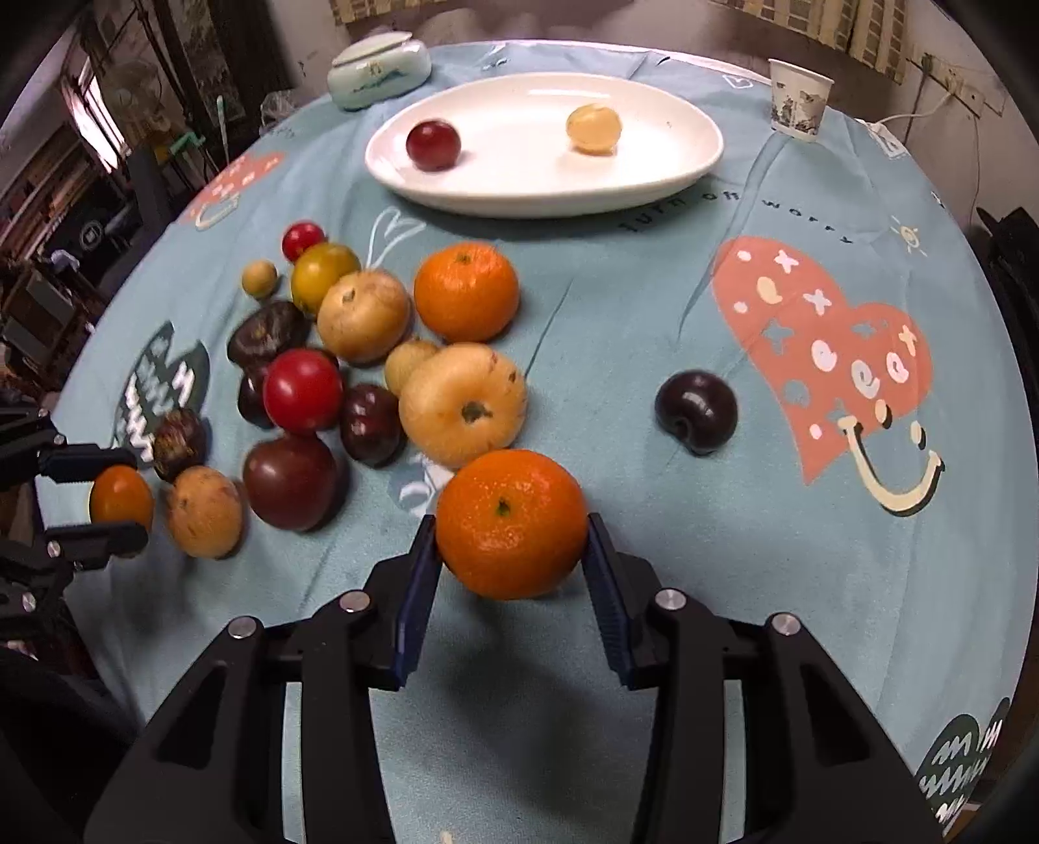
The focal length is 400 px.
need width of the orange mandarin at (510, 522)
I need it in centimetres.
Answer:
roughly 4 cm
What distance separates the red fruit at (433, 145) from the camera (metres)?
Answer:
Somewhere near 0.21 m.
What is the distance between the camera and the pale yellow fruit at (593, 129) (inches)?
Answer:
About 8 in.
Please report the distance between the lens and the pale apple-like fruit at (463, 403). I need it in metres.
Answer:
Approximately 0.13 m.
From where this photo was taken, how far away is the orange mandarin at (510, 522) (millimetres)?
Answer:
Roughly 97 mm from the viewpoint.
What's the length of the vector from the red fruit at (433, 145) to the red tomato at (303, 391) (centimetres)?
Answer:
Somewhere around 19 cm.
